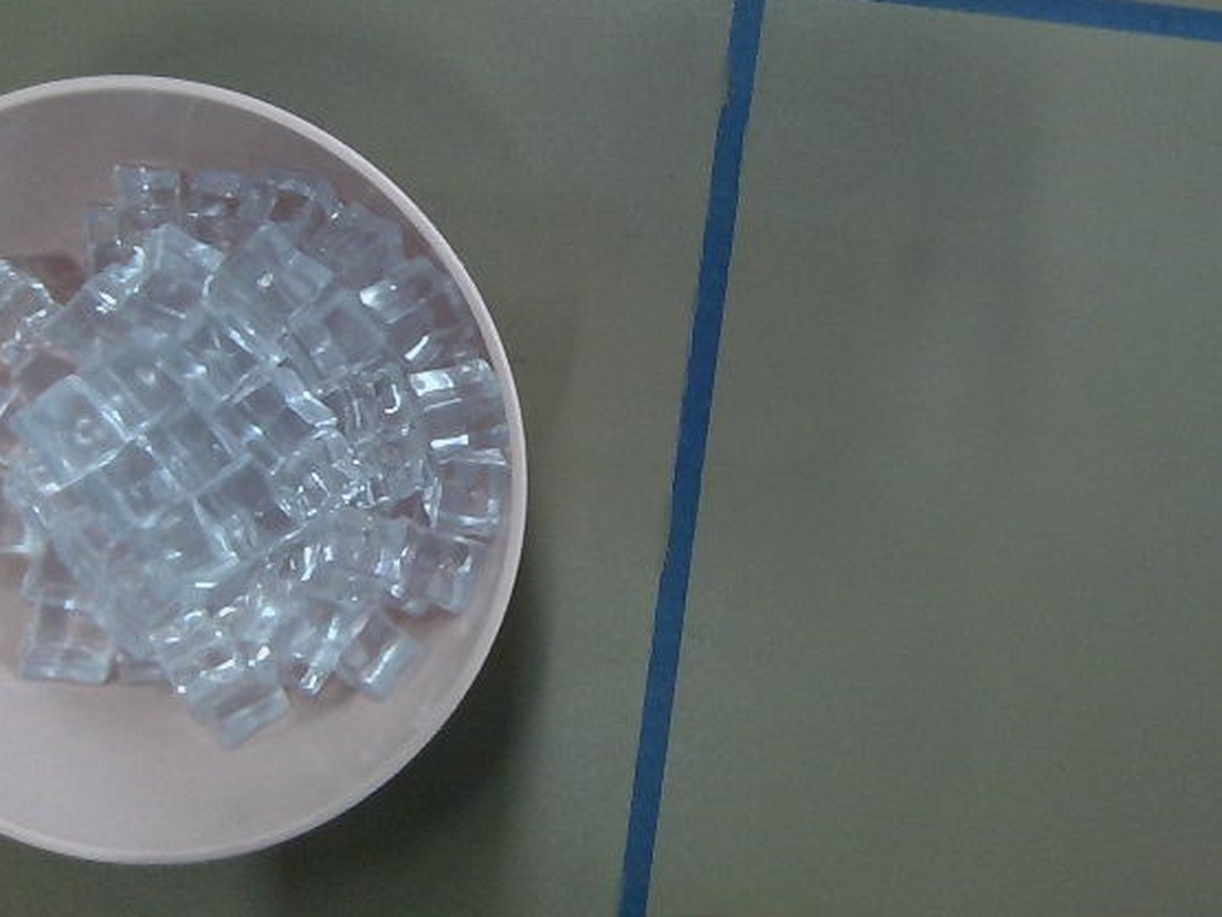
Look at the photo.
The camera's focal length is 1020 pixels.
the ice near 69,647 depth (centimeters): 31
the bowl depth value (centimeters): 30
